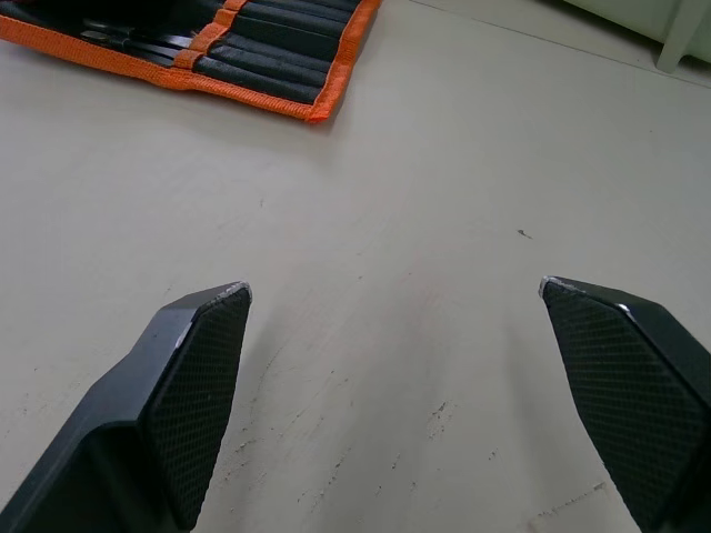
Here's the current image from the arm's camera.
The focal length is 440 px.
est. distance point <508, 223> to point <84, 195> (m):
0.14
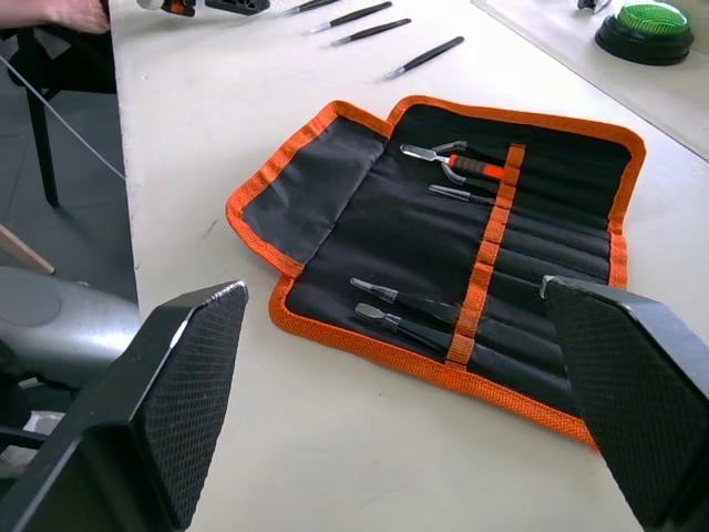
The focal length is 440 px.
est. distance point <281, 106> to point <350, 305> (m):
0.19
